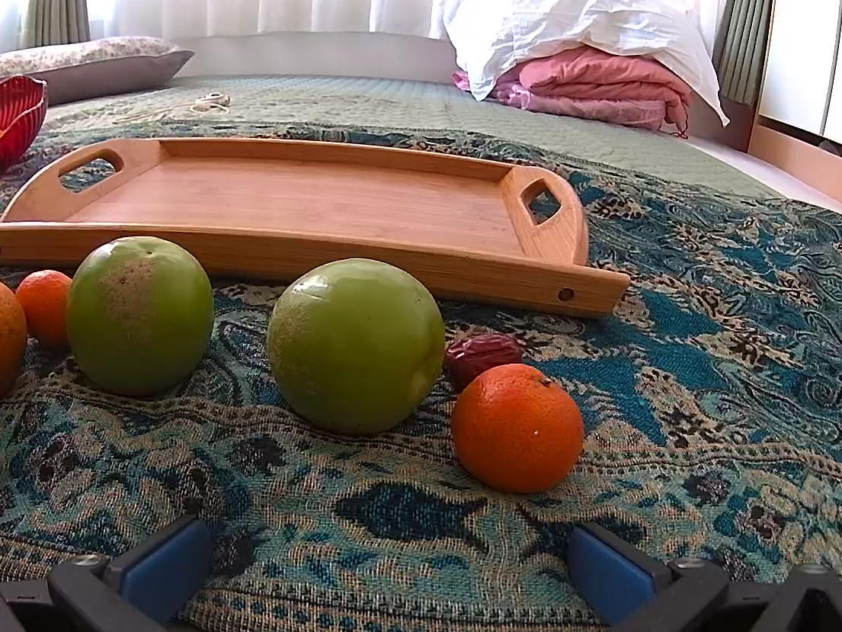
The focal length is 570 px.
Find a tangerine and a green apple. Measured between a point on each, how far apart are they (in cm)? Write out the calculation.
Tangerine: pixel (518, 429), depth ≈ 15.9 cm
Green apple: pixel (354, 345), depth ≈ 16.8 cm
Difference across the image ≈ 5.3 cm
Depth difference = 16.8 - 15.9 = 0.9 cm
Straight-line distance = sqrt(difference across the image^2 + depth difference^2) = sqrt(5.3^2 + 0.9^2) = 5.4 cm
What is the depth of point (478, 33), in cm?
127.0
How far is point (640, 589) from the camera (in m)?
0.090
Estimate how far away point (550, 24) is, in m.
1.170
